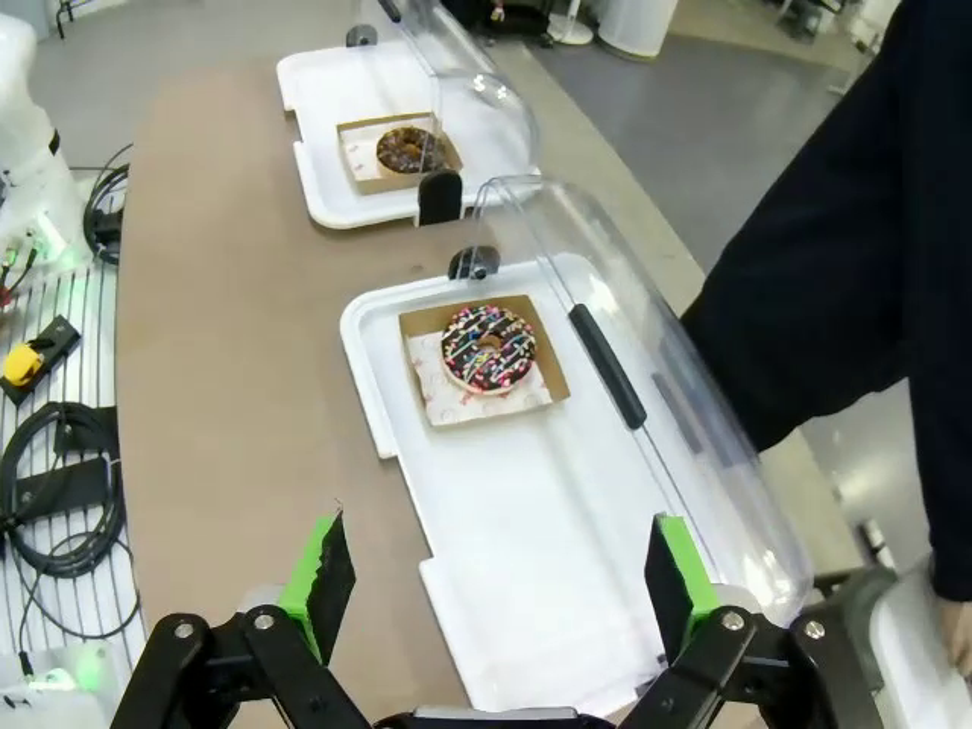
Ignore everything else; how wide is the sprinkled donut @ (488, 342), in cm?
9.0 cm
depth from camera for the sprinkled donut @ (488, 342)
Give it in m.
0.534 m
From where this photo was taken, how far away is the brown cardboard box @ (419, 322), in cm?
55.2 cm
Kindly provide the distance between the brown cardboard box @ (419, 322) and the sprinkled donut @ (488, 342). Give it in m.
0.074 m
